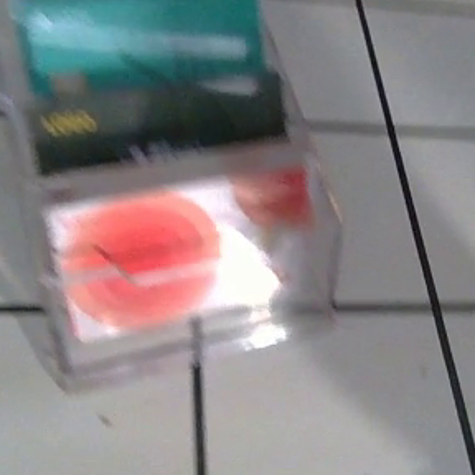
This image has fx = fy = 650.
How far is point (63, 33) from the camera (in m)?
0.219
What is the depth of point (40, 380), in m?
0.228
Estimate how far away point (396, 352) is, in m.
0.257
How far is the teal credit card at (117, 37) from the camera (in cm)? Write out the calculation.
Real size ≈ 8.5 cm
Edge pixels: (21, 46), (259, 25)
Size in pixels = √((259 − 21)² + (46 − 25)²) = 239 px
Distance from the camera = focal length × real size ÷ size in pixels = 650 × 8.5 ÷ 239 = 23.1 cm
